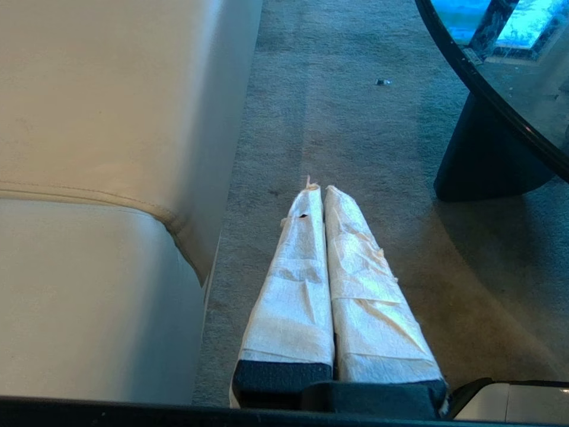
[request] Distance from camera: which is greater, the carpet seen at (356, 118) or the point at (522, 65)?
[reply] the carpet seen at (356, 118)
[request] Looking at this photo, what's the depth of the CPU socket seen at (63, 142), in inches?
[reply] I can't tell, because I don't see any CPU socket.
